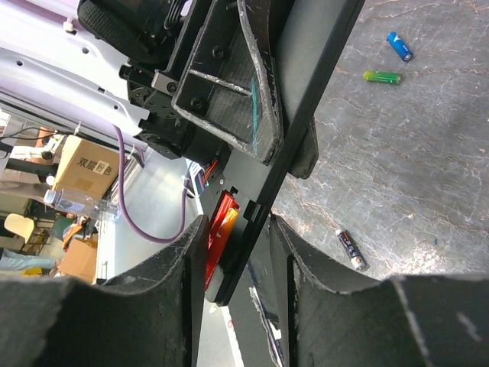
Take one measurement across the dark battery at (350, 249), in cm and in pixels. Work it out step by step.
Actual size ~ 4.4 cm
Endpoints: (338, 229), (362, 269)
Apparent size = sqrt((362 - 338)**2 + (269 - 229)**2) = 47 px
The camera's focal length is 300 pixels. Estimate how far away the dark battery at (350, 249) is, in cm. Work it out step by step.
Depth = focal length * actual size / apparent size = 300 * 4.4 / 47 = 28.1 cm
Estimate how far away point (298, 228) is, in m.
0.346
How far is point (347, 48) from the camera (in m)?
0.380
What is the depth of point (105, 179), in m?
0.944
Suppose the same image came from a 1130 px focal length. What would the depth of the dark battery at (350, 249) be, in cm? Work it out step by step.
Depth = focal length * actual size / apparent size = 1130 * 4.4 / 47 = 105.8 cm
